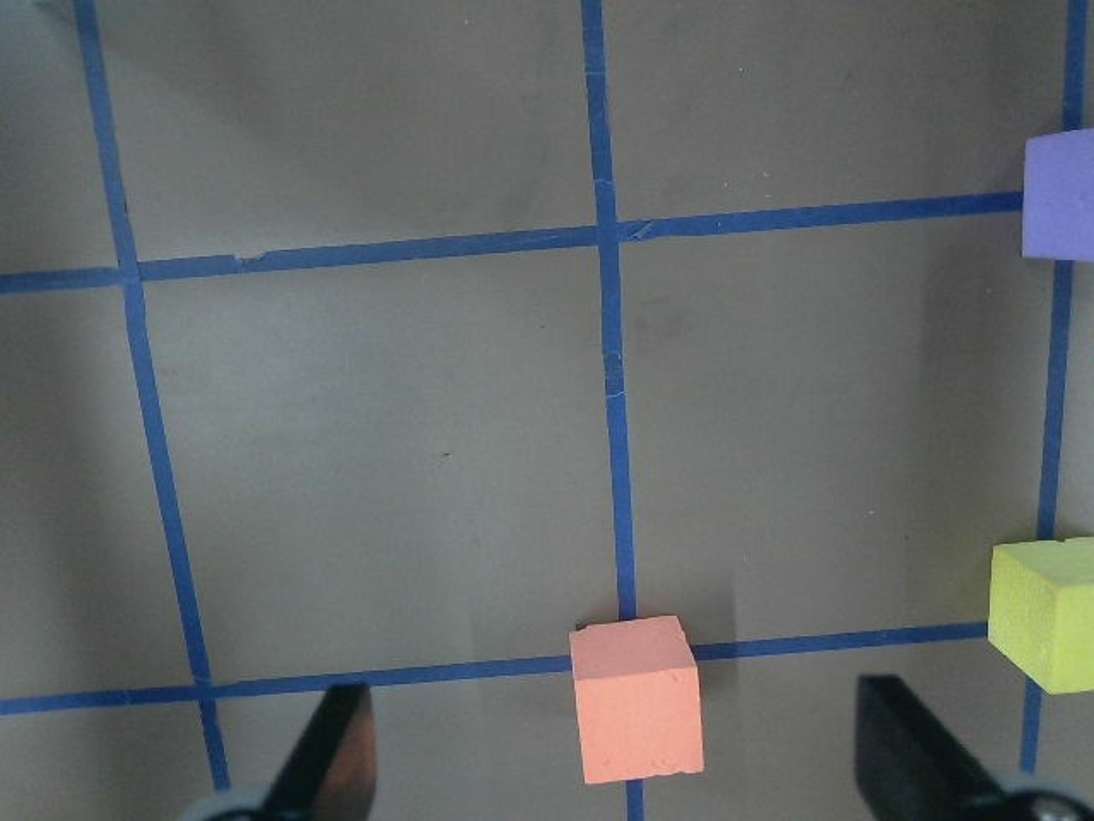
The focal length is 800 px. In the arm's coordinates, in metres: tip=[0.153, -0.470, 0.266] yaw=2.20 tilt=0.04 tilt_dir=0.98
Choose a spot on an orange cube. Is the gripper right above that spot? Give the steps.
Orange cube: pixel (636, 674)
Spot straight below the gripper: (566, 442)
Error right in the image ≈ 0.031 m
Error up in the image ≈ -0.108 m
Image right, in the arm's axes = (cos(yaw), sin(yaw)) = (cos(2.20), sin(2.20)) = (-0.589, 0.808)
Image up, in the arm's axes = (-sin(yaw), cos(yaw)) = (-0.808, -0.589)
Move = error right × image right + error up × image up = 0.031 × (-0.589, 0.808) + (-0.108) × (-0.808, -0.589) = (0.069, 0.089) m
Goal = tip + move = (0.153, -0.470) + (0.069, 0.089) = (0.222, -0.381) m
Length of the move = √(0.069² + 0.089²) = 0.113 m
Lined up (within 0.02 m)? 0.113 ≥ 0.02, so no
